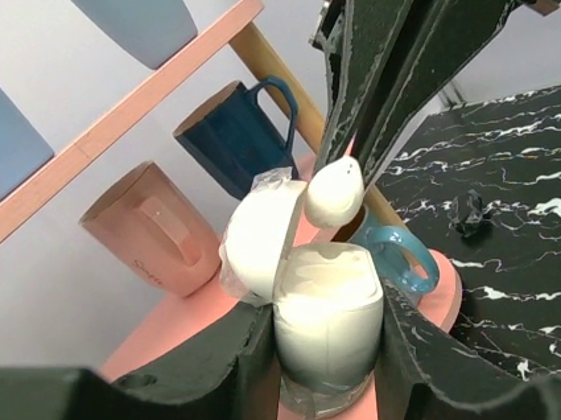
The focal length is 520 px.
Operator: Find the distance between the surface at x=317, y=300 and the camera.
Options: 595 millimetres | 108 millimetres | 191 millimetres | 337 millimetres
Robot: 108 millimetres
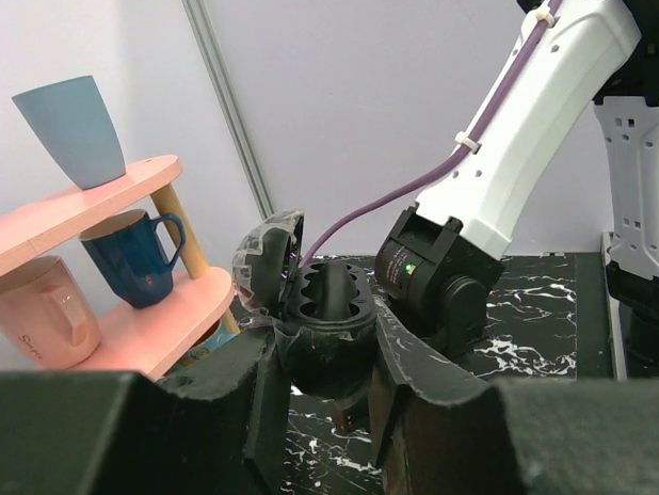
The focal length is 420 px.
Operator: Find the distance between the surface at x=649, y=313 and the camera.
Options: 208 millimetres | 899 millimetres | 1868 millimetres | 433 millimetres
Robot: 433 millimetres
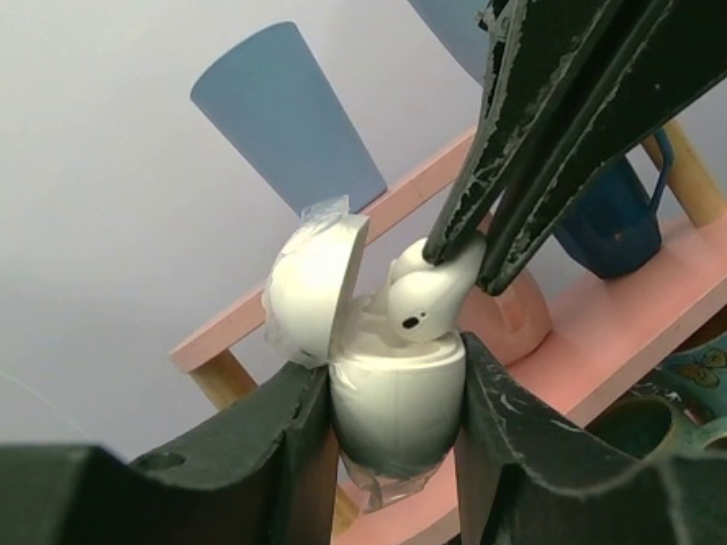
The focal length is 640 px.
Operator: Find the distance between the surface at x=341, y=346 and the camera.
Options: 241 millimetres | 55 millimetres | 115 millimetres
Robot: 115 millimetres
